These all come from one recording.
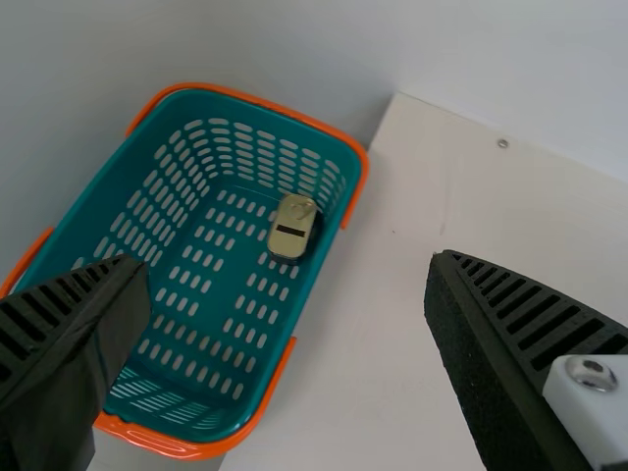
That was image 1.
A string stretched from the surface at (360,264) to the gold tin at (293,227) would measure 14.4 cm.
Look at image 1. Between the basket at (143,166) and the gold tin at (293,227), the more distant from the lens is the gold tin.
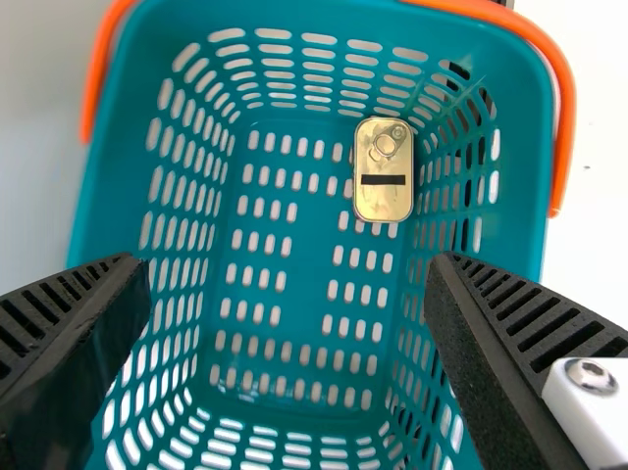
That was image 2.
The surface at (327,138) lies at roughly 36.5 cm from the camera.
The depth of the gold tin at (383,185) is 34.8 cm.
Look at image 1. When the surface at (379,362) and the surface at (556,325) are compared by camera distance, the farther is the surface at (379,362).
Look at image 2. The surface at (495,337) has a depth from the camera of 8.0 cm.
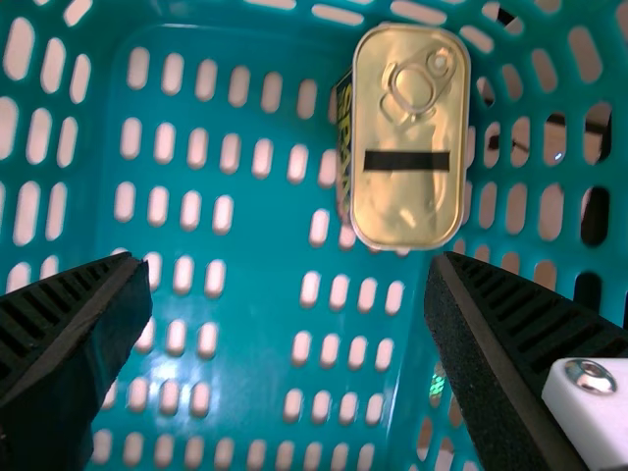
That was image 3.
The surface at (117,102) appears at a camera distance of 20.0 cm.
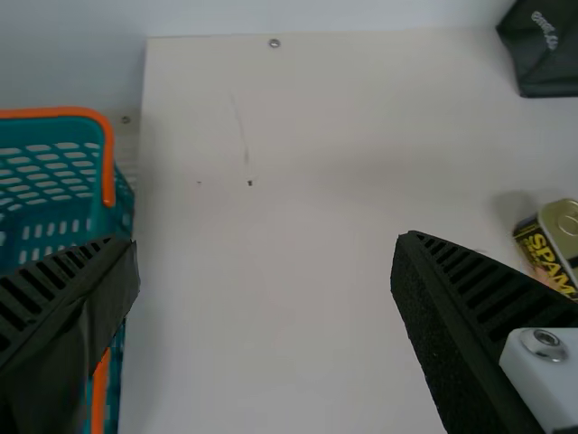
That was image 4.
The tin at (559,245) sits 33.0 cm from the camera.
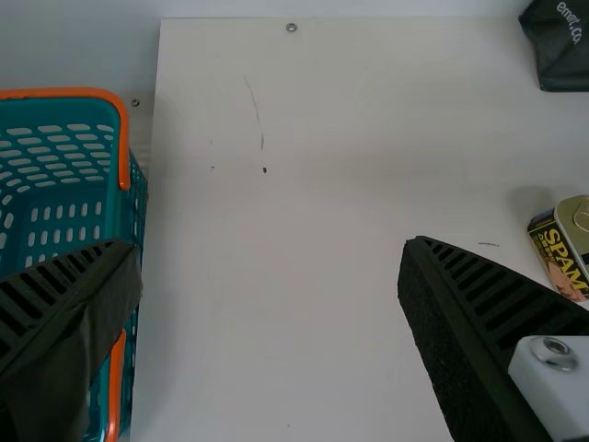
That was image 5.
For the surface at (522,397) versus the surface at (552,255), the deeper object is the surface at (552,255).
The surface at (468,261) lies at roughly 9.4 cm from the camera.
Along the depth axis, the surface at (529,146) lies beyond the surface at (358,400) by 9.7 cm.
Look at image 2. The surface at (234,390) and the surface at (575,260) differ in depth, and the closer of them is the surface at (575,260).
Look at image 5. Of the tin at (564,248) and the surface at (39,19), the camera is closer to the tin at (564,248).
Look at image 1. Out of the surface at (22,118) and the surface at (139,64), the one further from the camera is the surface at (139,64).
